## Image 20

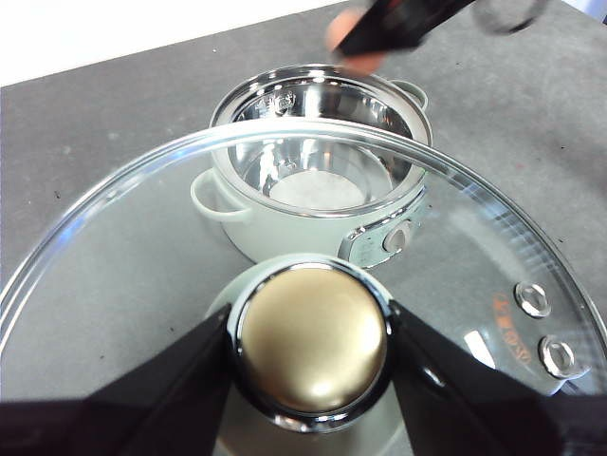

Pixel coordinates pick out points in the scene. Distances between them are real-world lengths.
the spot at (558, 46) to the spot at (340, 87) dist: 546 millimeters
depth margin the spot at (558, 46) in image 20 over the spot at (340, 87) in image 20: 287 millimeters
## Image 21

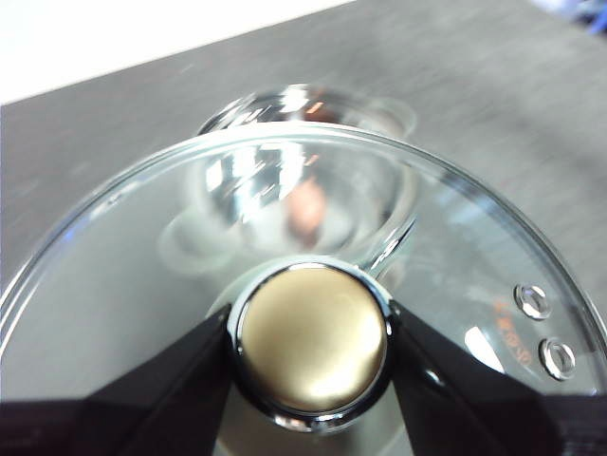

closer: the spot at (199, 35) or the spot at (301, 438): the spot at (301, 438)
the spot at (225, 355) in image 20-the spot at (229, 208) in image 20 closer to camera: the spot at (225, 355) in image 20
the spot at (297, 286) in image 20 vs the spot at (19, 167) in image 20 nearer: the spot at (297, 286) in image 20
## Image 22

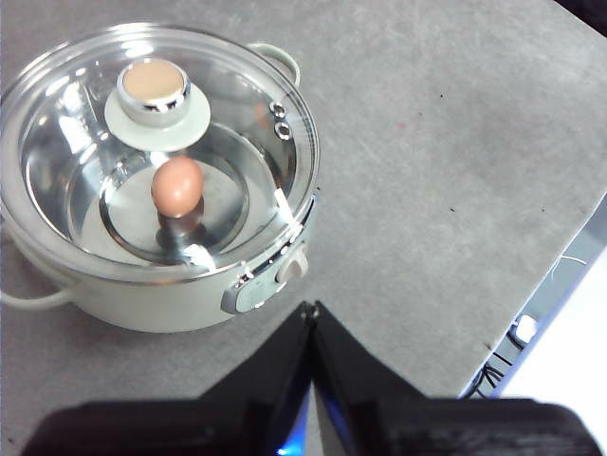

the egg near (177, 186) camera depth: 365 millimeters
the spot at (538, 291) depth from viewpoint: 524 millimeters
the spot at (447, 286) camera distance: 470 millimeters
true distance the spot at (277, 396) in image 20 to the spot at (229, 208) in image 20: 340 millimeters
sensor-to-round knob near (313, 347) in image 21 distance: 101 millimeters
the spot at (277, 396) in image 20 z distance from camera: 97 millimeters
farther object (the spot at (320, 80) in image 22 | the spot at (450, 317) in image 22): the spot at (320, 80) in image 22
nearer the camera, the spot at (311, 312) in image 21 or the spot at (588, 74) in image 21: the spot at (311, 312) in image 21
